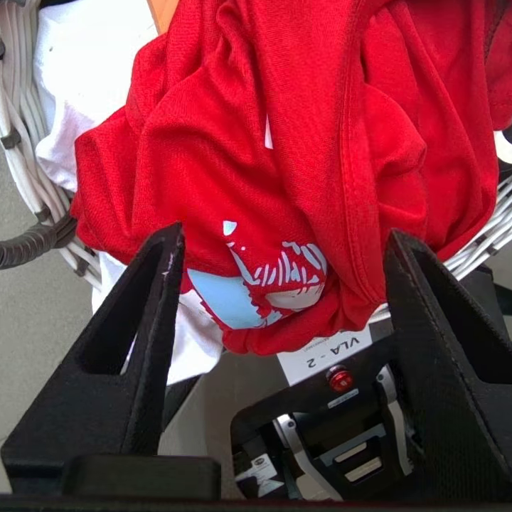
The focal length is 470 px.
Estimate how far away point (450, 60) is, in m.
0.228
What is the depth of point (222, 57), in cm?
17.5
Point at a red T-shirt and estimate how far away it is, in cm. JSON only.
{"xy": [286, 141], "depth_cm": 17.3}
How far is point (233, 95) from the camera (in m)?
0.172
